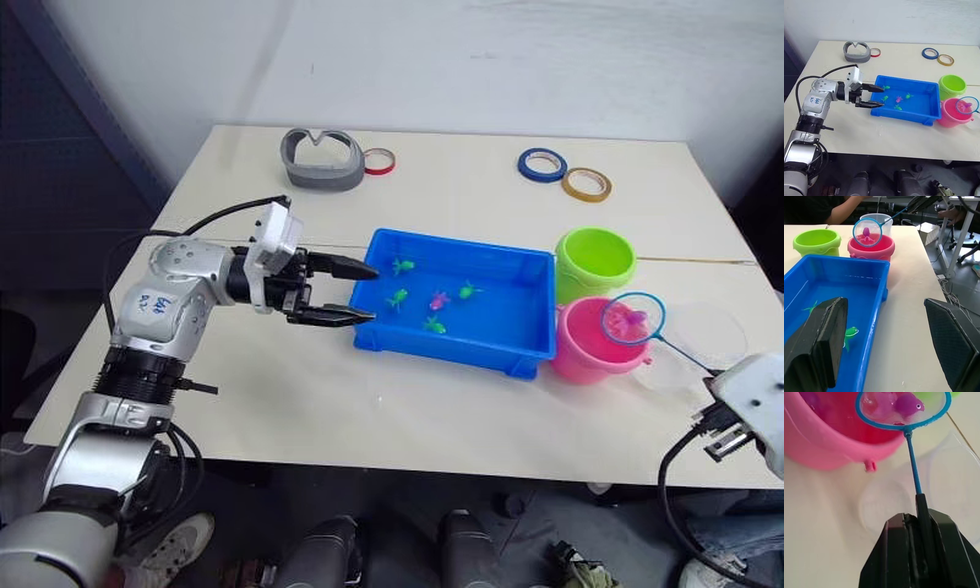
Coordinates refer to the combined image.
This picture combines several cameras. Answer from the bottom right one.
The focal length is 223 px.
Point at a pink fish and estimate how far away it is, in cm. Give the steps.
Location: (908, 404)
Endpoints: (895, 410), (918, 399)
Span in the image = sqrt((918 - 895)**2 + (410 - 399)**2) = 25 px
Physical span ~ 2.0 cm
Depth = focal length * physical span / span in the image = 223 * 2.0 / 25 = 17.8 cm
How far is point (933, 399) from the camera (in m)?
0.172
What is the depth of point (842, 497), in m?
0.231
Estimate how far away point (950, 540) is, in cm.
6.7
